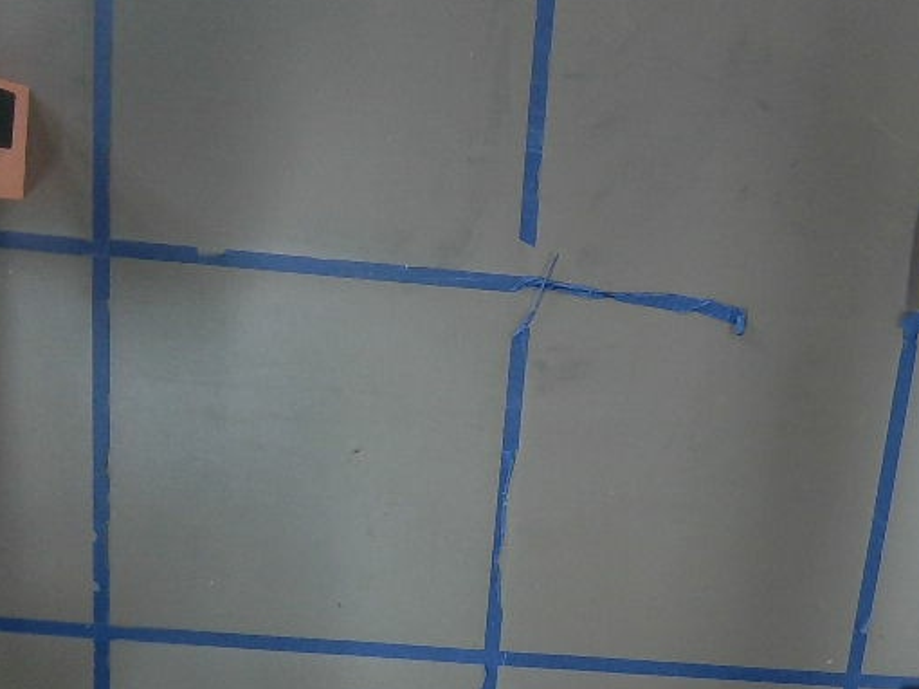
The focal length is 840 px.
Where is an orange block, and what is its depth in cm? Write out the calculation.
Location: (13, 98)
Edge pixels: (11, 83), (11, 197)
Span in the image = 197 - 83 = 114 px
Real span: about 6.0 cm
Depth = focal length * real span / span in the image = 840 * 6.0 / 114 = 44.2 cm
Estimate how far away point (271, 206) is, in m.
0.482
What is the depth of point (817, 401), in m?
0.518
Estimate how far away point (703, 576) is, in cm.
53.6
